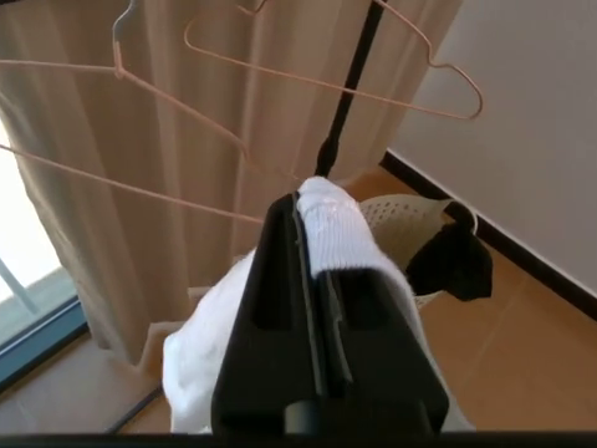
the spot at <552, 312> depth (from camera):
1.64 meters.
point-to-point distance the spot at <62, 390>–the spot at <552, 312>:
1.75 meters.
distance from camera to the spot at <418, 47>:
1.36 meters.
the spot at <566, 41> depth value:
1.24 meters.
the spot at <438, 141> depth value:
1.66 meters.
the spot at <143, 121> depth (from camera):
0.61 meters.
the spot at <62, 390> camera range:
1.11 meters.
